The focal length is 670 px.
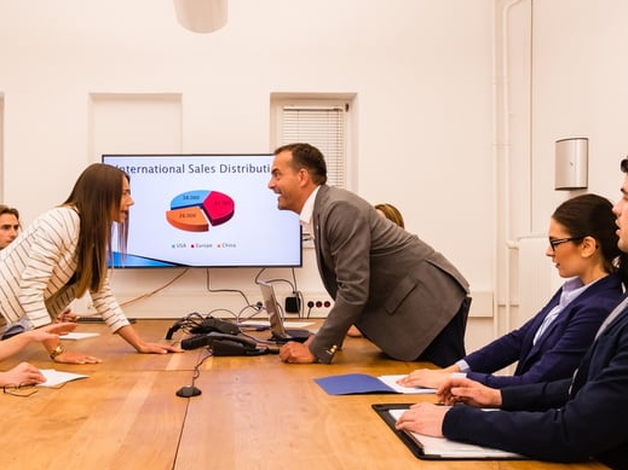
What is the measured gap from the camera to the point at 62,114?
4042 mm

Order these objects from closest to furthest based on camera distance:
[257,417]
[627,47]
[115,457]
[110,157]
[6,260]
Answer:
[115,457] → [257,417] → [6,260] → [627,47] → [110,157]

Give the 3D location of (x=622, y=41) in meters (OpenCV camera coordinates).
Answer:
(1.47, -0.93, 3.23)

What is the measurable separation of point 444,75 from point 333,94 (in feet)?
2.32

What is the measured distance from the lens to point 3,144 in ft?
13.8

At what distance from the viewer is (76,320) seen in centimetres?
348

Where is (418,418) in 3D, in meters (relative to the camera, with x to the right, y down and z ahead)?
(0.21, 0.37, 1.35)

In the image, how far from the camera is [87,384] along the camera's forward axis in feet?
6.17

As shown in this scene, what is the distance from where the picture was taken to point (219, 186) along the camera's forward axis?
398cm

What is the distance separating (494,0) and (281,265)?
6.94 feet

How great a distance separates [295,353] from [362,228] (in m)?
0.48

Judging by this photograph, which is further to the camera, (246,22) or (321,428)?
(246,22)

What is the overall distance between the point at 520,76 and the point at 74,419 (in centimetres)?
358

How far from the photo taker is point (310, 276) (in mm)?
4179

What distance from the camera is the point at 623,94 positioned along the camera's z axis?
3.23m

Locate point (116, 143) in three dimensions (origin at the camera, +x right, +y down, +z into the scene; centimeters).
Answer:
(-124, -58, 419)

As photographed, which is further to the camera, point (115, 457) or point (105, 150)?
point (105, 150)

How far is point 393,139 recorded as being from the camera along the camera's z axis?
4.18m

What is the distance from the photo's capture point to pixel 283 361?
2.26 metres

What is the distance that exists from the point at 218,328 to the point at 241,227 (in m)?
1.28

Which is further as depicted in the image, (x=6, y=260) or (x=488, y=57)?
(x=488, y=57)

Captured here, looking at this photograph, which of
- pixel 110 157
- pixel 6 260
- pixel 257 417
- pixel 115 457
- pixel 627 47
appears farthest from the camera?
pixel 110 157

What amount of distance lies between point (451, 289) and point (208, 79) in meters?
2.34
